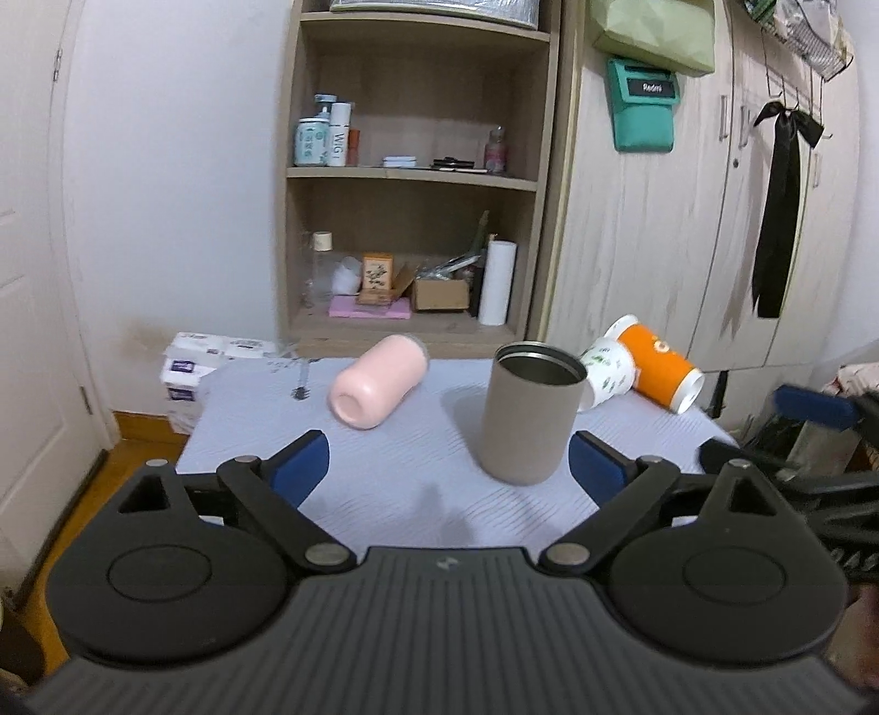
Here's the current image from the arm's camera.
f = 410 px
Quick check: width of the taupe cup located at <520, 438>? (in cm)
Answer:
7.0 cm
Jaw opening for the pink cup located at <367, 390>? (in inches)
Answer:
2.2 in
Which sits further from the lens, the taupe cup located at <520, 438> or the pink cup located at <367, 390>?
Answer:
the pink cup
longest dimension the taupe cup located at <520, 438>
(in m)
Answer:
0.120 m
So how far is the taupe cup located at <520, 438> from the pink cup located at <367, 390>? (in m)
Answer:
0.139 m
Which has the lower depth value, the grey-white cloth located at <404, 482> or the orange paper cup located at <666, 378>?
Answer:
the grey-white cloth
